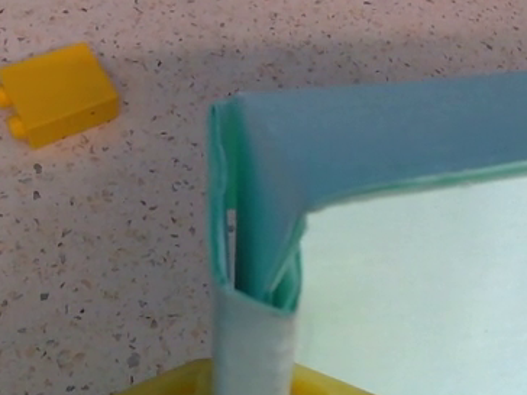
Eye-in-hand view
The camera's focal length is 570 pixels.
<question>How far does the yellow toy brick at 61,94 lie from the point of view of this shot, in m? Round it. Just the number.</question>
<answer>0.22</answer>
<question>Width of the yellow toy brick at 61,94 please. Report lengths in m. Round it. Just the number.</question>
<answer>0.04</answer>
